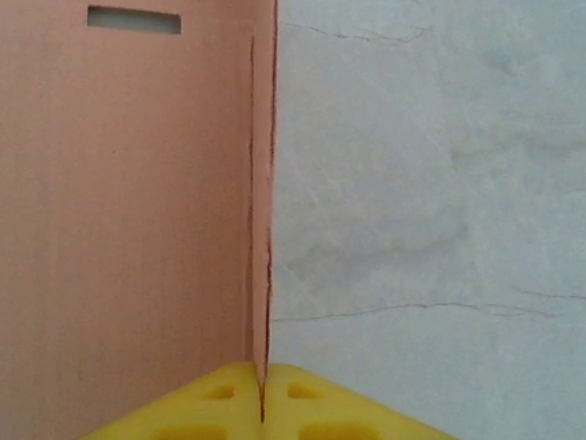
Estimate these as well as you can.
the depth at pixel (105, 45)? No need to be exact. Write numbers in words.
Four inches

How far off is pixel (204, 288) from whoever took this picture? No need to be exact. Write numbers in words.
Five inches

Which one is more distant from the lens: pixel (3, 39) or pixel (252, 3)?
Pixel (252, 3)

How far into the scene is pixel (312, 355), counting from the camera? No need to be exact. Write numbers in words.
Six inches

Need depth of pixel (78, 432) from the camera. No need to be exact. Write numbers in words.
Five inches

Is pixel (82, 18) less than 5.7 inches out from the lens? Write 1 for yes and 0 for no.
1

